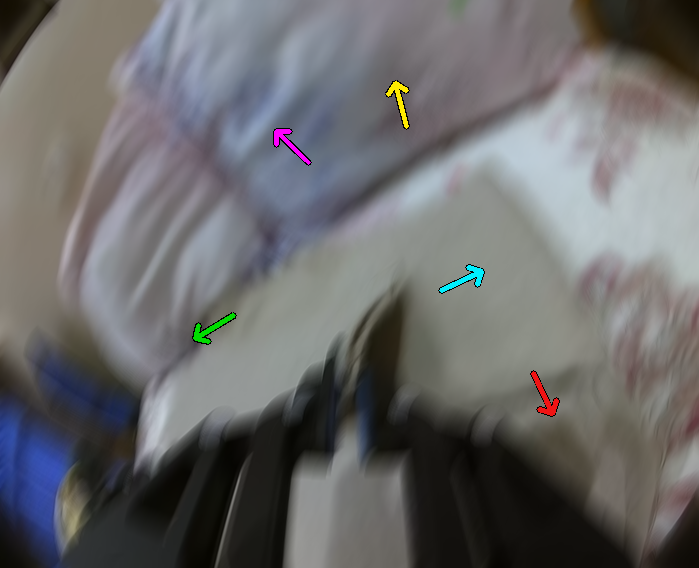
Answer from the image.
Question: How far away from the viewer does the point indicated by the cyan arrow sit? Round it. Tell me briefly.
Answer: Approximately 0.14 meters.

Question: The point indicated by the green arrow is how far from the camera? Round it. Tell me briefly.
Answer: The depth is 0.36 meters.

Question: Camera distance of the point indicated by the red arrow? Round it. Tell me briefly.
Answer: Roughly 0.08 meters.

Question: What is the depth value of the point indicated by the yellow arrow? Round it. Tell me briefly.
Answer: 0.18 meters.

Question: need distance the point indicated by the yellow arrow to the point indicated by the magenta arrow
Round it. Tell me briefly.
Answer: Roughly 0.12 meters in a straight line.

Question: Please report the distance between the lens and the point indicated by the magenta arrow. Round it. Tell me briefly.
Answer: I'd say 0.22 meters.

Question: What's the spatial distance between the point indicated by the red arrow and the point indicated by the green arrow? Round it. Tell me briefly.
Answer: I'd say 0.43 meters.

